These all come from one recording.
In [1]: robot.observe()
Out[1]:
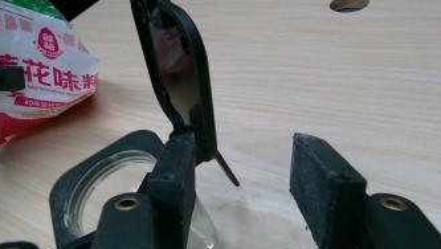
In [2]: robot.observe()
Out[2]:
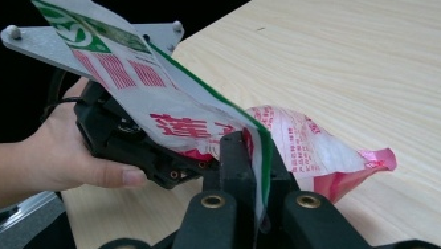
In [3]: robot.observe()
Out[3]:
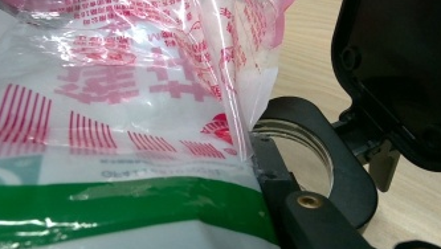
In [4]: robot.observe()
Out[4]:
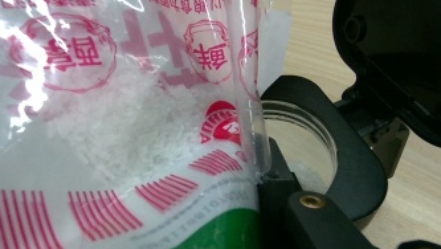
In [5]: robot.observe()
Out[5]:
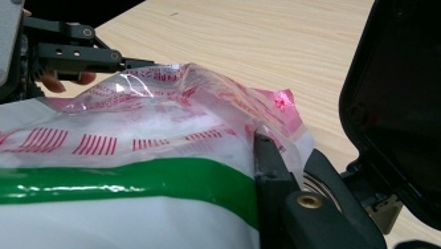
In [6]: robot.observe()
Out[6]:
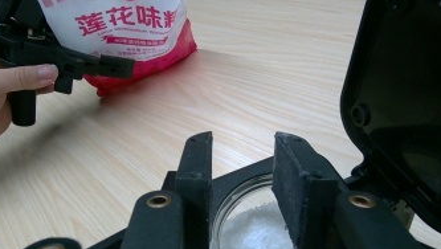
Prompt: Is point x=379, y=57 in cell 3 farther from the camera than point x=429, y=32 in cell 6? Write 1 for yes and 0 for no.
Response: 1

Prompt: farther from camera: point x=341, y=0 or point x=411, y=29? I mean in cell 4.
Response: point x=341, y=0

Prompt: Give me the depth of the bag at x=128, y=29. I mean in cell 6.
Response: 30.6 cm

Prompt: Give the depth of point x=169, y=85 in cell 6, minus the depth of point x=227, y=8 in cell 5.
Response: -10.2 cm

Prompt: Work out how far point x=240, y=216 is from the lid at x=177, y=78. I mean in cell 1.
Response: 12.7 cm

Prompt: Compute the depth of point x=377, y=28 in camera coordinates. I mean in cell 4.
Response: 10.5 cm

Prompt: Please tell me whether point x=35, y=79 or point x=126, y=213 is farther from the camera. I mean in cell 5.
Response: point x=35, y=79

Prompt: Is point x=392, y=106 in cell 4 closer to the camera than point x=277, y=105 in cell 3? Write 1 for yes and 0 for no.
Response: 1

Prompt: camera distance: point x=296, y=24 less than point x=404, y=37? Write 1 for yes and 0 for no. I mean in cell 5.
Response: 0

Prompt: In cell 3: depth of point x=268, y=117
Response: 14.1 cm

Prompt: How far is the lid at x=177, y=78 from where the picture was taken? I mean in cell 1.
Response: 13.5 cm

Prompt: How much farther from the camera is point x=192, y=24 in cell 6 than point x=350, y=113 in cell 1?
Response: 23.4 cm

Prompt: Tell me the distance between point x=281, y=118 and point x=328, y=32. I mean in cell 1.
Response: 15.6 cm

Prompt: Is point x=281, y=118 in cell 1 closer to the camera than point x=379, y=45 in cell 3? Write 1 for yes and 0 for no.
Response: 0

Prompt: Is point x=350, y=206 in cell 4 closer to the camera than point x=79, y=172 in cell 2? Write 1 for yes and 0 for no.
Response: 1

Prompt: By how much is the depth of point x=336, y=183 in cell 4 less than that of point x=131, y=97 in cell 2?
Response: 3.3 cm

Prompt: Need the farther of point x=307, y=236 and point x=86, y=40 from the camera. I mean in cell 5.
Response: point x=86, y=40

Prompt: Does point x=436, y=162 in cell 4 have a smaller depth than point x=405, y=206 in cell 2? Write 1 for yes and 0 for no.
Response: 1

